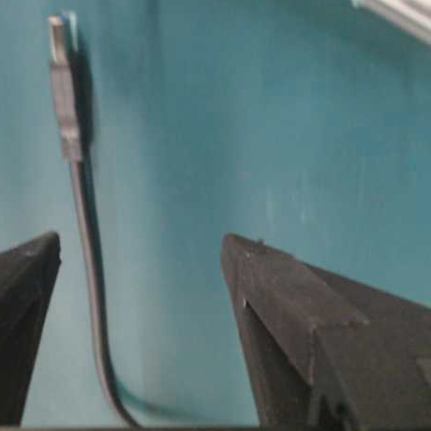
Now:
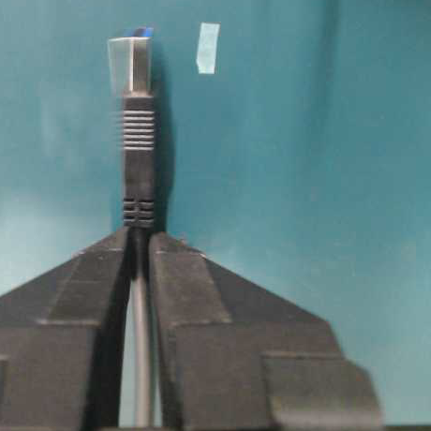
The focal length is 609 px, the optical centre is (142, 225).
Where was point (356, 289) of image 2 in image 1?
[218, 209]
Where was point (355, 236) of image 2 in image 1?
[209, 168]
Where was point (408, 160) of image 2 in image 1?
[234, 109]
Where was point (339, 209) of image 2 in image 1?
[193, 149]
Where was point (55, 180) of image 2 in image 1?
out of view
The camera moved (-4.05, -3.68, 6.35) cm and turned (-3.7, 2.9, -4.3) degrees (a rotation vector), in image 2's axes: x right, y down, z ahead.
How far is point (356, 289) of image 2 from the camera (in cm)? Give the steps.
In image 1: (218, 209)
Lens distortion: small
Corrected for the turn = (218, 209) rotated by (3.7, -2.9, 4.3) degrees = (190, 174)
Disparity in x = 190 - 356 = -166 px
Pixels from centre = 190 - 142 = 48 px
Depth = (focal length * move right - pixels from centre * move ahead) / disparity = (609 * (-4.05) - 48 * 6.35) / (-166) = (-2466.45 - 304.8) / (-166) = -2771.25 / (-166) = 16.7 cm
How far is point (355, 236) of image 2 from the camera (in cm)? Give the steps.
In image 1: (209, 168)
Lens distortion: small
Corrected for the turn = (209, 168) rotated by (3.7, -2.9, 4.3) degrees = (184, 132)
Disparity in x = 184 - 355 = -171 px
Pixels from centre = 184 - 142 = 42 px
Depth = (focal length * move right - pixels from centre * move ahead) / disparity = (609 * (-4.05) - 42 * 6.35) / (-171) = (-2466.45 - 266.7) / (-171) = -2733.15 / (-171) = 16.0 cm
